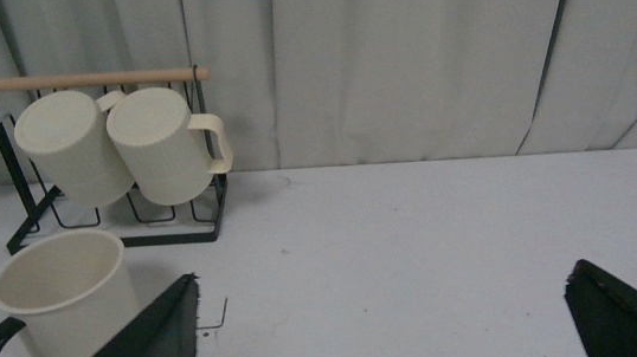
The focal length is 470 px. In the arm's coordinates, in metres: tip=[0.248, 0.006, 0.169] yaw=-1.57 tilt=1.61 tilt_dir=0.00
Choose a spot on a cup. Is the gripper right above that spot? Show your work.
Cup: at (65, 290)
Spot straight below the gripper: below the picture
Gap right in the picture: about -0.239 m
Gap up in the picture: about 0.233 m
Picture right, in the arm's axes = (cos(yaw), sin(yaw)) = (cos(-1.57), sin(-1.57)) = (0.001, -1.000)
Picture up, in the arm's axes = (-sin(yaw), cos(yaw)) = (1.000, 0.001)
Move = gap right * picture right + gap up * picture up = -0.239 * (0.001, -1.000) + 0.233 * (1.000, 0.001) = (0.233, 0.239) m
Goal = tip + move = (0.248, 0.006) + (0.233, 0.239) = (0.481, 0.245) m
Length of the move = sqrt(0.233^2 + 0.239^2) = 0.334 m
Lined up (within 0.02 m)? 0.334 >= 0.02, so no
